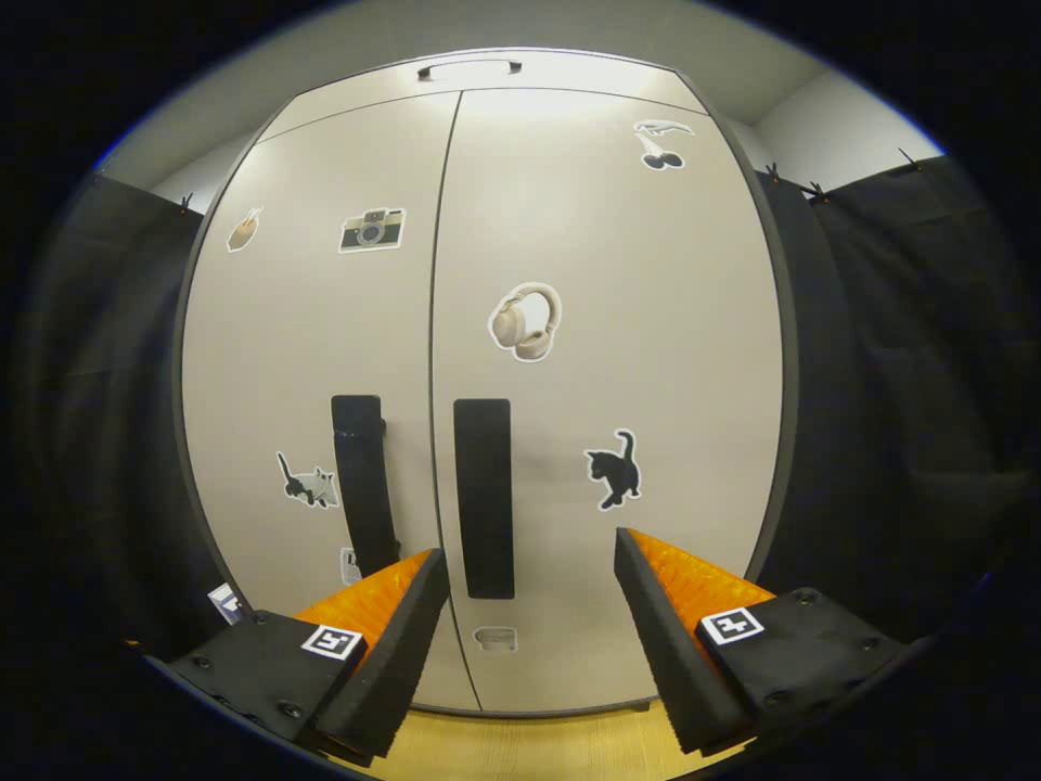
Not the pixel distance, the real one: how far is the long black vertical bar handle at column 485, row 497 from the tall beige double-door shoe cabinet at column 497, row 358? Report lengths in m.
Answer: About 0.097 meters apart.
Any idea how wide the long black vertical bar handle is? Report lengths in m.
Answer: Just about 0.031 meters.
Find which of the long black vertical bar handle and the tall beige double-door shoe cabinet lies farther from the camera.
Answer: It would be the tall beige double-door shoe cabinet.
